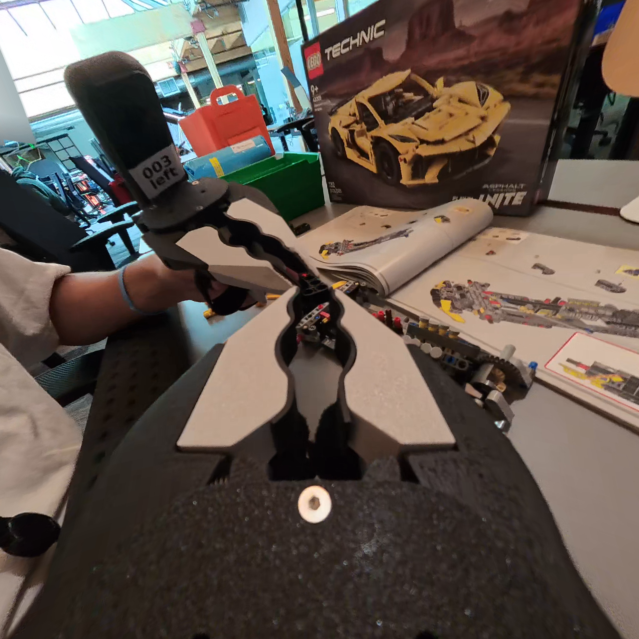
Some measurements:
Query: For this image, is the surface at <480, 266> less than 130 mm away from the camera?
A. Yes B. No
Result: B
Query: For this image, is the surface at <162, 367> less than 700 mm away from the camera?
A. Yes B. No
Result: A
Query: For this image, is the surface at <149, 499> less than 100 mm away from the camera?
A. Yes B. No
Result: A
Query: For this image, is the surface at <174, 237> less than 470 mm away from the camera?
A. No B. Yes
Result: B
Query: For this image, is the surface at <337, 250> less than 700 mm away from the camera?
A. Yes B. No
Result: A
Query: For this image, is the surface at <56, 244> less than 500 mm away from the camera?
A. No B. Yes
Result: A
